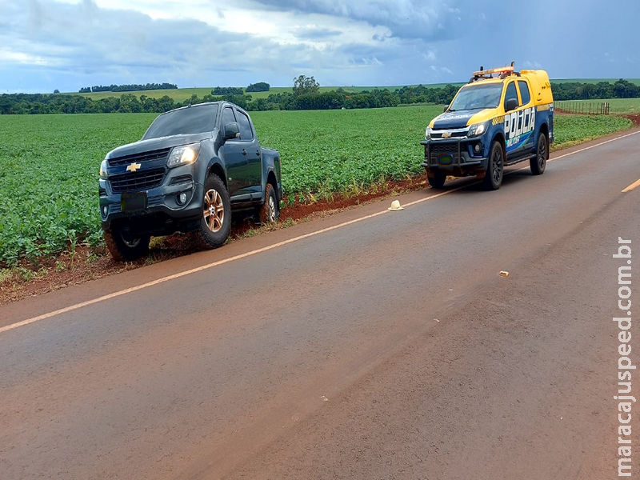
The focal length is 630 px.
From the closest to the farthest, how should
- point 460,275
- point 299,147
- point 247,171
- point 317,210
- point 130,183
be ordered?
point 460,275 < point 130,183 < point 247,171 < point 317,210 < point 299,147

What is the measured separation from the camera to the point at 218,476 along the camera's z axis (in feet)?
10.9

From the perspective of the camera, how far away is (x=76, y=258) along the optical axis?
31.5 feet

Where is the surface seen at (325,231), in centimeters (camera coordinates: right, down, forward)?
(8, -14, 1013)

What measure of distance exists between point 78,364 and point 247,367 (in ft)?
4.71

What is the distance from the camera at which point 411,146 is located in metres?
27.0

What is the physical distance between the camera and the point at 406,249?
27.7 ft

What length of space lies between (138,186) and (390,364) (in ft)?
17.0

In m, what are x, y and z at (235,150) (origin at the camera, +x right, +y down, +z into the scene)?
(-1.35, -1.44, 9.99)

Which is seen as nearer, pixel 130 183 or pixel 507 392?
pixel 507 392

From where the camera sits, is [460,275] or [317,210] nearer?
[460,275]

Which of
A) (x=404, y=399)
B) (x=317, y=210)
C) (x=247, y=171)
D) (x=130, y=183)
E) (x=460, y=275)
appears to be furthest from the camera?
(x=317, y=210)

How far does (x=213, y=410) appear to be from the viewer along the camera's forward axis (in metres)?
4.06

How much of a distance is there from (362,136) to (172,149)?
1359 inches

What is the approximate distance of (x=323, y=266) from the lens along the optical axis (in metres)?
7.74

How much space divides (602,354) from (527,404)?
116cm

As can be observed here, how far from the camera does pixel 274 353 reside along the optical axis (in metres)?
4.97

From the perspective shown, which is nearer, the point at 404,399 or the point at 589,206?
the point at 404,399

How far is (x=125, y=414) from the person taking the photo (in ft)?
13.4

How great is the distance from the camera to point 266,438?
3695 millimetres

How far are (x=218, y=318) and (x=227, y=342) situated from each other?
0.70m

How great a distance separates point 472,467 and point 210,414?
167cm

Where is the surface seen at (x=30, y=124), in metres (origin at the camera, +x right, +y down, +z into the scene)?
(-35.47, -14.14, 76.50)
